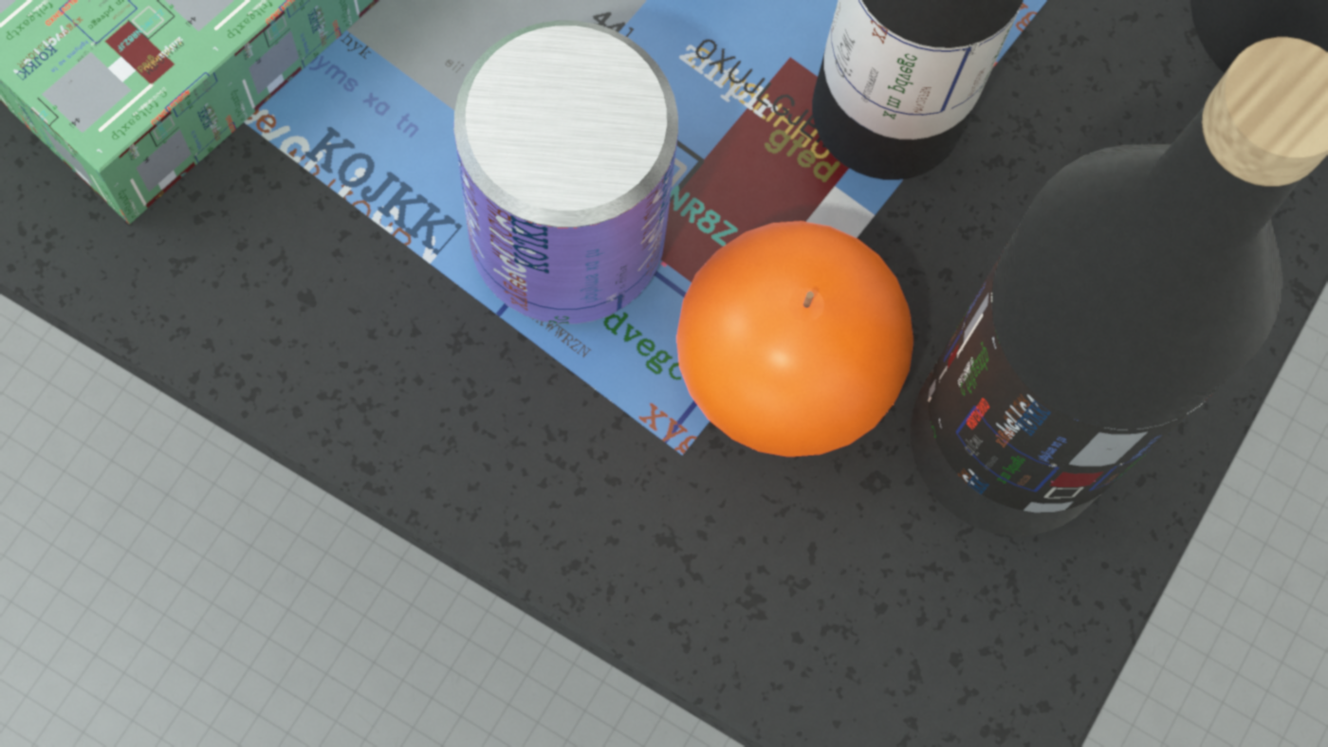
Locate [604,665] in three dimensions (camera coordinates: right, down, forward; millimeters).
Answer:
(-47, 230, 1568)

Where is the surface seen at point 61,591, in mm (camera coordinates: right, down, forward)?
(-474, 171, 1566)

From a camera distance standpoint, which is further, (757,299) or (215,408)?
(215,408)

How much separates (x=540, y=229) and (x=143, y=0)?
18.6 centimetres

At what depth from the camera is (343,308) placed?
0.746 m

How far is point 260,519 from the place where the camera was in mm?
1590

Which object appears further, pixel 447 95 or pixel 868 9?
pixel 447 95

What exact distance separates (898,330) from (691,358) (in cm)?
7.2

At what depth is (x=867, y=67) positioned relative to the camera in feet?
2.274

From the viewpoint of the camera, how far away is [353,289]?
0.748 metres

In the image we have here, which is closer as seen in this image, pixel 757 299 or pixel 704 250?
pixel 757 299

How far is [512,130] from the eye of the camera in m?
0.650

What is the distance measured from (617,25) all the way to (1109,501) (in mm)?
264

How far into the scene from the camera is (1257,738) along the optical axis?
5.167 feet

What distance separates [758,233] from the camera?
695 millimetres

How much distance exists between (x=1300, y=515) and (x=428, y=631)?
0.714 metres

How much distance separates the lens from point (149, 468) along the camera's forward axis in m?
1.598

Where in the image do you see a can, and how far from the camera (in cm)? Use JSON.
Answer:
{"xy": [566, 169], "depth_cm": 64.7}
